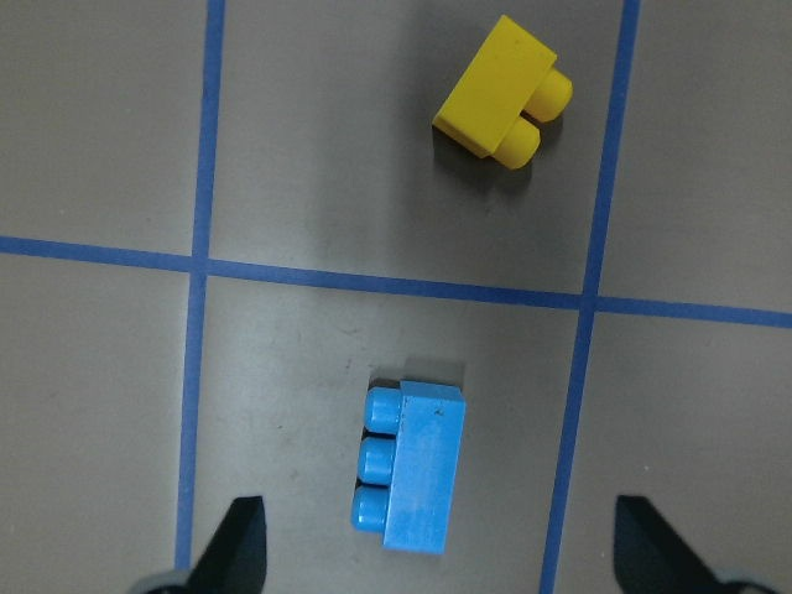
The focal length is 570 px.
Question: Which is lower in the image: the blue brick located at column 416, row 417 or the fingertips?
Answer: the fingertips

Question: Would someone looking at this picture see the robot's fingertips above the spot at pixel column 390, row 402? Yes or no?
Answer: no

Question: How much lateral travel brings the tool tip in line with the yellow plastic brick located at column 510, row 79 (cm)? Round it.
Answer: 5 cm to the right

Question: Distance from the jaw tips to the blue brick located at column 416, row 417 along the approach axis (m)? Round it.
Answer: 0.17 m

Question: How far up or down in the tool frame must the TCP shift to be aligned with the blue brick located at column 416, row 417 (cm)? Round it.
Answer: 3 cm down

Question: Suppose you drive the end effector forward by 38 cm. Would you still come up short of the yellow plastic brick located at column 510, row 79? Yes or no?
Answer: no

